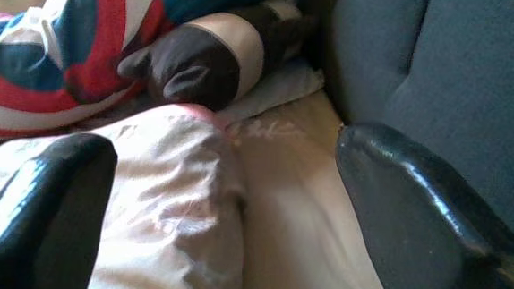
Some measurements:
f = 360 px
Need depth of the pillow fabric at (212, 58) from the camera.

Looks like 20.0 inches.

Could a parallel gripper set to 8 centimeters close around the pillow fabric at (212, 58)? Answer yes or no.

no

